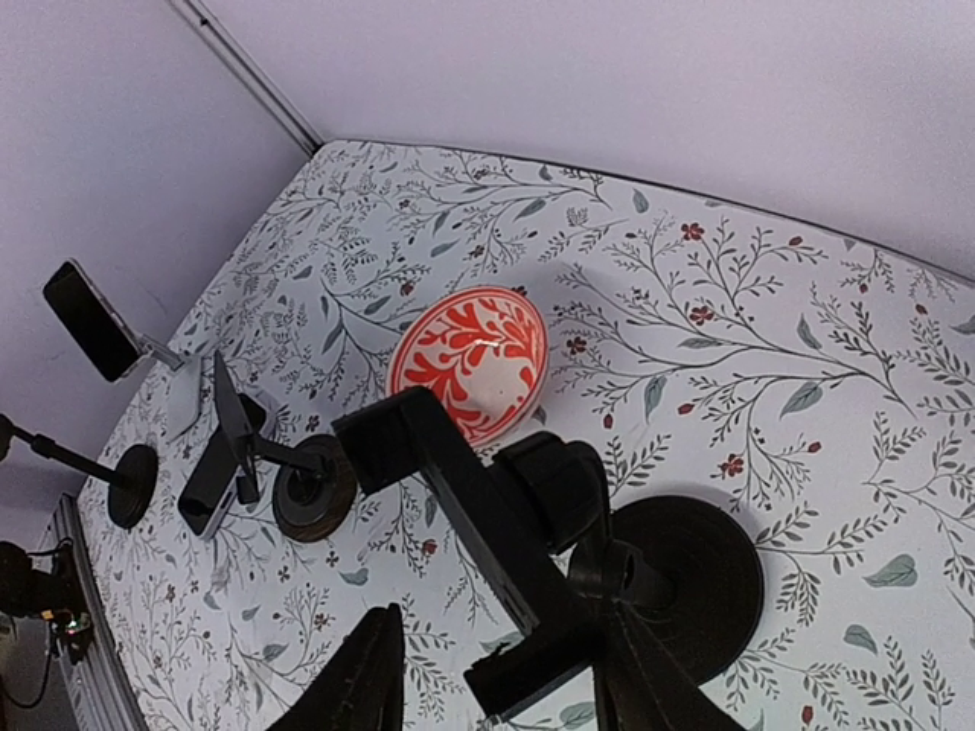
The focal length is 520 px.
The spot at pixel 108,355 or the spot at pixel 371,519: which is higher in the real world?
the spot at pixel 108,355

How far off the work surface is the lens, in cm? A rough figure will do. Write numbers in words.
thirty centimetres

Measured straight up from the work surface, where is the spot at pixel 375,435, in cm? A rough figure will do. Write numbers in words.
twenty-one centimetres

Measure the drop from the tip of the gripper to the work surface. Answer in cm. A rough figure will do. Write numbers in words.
twenty-one centimetres

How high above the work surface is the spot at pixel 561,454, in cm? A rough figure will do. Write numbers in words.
twenty centimetres

